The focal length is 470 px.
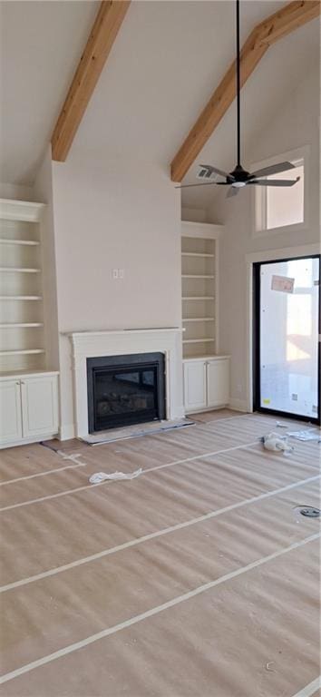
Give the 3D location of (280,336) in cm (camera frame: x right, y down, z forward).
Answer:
(162, -16, 637)

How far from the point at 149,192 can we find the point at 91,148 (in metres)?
0.94

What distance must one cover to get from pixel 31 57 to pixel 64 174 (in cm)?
123

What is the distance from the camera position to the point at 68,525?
335 cm

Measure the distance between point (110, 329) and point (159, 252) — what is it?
4.14 ft

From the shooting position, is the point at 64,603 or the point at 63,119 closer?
the point at 64,603

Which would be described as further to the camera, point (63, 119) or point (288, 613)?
point (63, 119)

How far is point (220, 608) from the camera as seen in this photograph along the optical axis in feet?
7.84

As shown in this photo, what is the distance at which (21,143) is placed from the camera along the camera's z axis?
5191 millimetres

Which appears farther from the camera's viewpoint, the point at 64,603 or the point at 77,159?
the point at 77,159

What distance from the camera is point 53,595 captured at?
8.31 ft

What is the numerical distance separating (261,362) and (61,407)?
2.87 meters

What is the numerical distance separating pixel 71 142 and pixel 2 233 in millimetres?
1355

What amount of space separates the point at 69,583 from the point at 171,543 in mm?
703

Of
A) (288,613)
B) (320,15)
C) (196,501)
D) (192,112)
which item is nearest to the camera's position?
(288,613)

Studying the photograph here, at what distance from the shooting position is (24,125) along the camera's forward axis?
5.01 metres

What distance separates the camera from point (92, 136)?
5.38m

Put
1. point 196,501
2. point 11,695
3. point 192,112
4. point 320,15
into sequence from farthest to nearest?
point 192,112 → point 320,15 → point 196,501 → point 11,695

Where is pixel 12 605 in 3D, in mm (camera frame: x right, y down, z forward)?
(-768, 1332, 2455)

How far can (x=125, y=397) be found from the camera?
6086 mm

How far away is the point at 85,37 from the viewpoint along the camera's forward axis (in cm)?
439

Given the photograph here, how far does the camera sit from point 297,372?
6.15 metres

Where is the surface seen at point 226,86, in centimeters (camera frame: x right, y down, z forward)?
(75, -299, 541)
